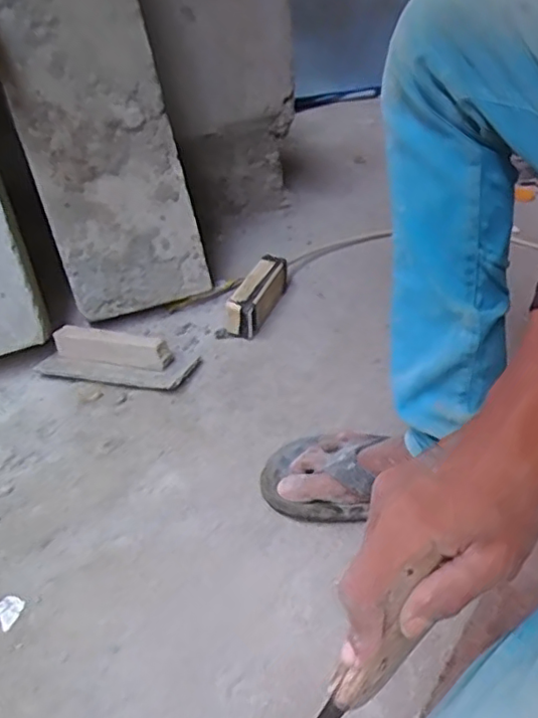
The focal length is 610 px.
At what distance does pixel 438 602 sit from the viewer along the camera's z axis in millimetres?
303

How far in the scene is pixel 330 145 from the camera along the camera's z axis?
5.236 feet

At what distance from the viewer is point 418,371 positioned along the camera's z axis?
21.58 inches

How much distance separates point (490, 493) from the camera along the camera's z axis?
11.64 inches

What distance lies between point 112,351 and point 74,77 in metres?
0.379

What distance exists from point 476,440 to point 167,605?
37.0 centimetres

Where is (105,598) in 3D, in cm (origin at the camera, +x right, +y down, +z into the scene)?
(-14.9, 22.0, 57.5)

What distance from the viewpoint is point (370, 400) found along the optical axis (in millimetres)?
759

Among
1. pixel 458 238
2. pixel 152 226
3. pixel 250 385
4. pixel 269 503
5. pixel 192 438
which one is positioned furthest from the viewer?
pixel 152 226

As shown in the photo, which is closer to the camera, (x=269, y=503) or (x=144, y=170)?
(x=269, y=503)

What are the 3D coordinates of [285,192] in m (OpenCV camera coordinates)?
(0.034, -0.335, 1.214)

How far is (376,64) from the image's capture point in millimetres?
1868

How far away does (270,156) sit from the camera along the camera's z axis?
1.169 m

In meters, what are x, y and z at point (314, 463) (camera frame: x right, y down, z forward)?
(0.049, 0.109, 0.637)

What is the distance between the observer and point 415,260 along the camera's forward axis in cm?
52.8

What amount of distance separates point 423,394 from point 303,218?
0.717m

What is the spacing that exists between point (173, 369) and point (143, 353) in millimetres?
44

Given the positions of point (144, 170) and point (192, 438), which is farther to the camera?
point (144, 170)

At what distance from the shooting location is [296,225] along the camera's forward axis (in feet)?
3.815

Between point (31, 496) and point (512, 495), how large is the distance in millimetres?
544

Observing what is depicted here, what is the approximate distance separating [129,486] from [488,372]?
15.62 inches

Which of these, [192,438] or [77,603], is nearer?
[77,603]

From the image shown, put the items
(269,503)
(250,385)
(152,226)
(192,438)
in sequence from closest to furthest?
(269,503), (192,438), (250,385), (152,226)
